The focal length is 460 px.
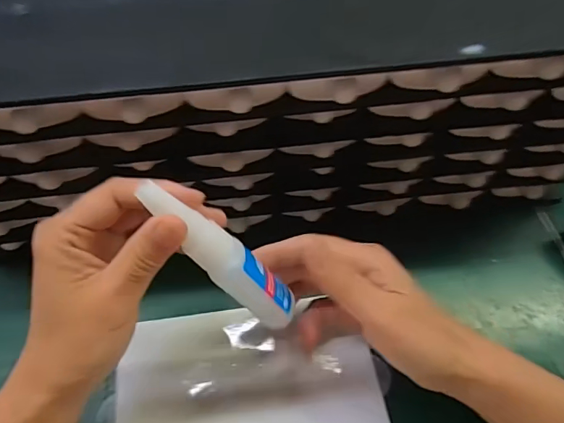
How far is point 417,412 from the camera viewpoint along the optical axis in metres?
0.302

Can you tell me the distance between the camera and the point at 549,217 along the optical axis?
388mm

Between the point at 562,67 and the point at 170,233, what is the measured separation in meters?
0.236

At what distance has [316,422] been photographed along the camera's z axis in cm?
29.2

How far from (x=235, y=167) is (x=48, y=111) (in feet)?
0.380

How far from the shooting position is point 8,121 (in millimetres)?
240

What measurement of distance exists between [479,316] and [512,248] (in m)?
0.074

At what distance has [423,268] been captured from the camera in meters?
0.365

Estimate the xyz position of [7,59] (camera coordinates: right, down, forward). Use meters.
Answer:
(-0.157, -0.087, 0.248)

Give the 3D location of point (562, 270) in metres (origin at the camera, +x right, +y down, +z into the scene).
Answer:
(0.214, 0.044, 0.364)

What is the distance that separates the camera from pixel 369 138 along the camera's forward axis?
0.311 m

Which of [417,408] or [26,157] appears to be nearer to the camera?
[26,157]

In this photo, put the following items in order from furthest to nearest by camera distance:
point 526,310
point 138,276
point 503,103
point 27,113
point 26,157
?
point 526,310 > point 503,103 > point 26,157 > point 27,113 > point 138,276

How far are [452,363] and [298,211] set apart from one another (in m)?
0.167

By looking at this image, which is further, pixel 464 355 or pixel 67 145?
pixel 67 145

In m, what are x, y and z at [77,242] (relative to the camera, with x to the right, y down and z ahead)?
(-0.100, 0.015, 0.217)

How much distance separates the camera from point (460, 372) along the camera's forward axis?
0.817ft

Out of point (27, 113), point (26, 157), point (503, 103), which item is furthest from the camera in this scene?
point (503, 103)

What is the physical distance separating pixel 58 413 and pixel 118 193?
0.114m

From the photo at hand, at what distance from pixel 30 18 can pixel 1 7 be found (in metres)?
0.026

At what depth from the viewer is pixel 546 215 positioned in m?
0.388

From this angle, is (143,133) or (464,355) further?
(143,133)

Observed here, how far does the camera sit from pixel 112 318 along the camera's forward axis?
21.5cm
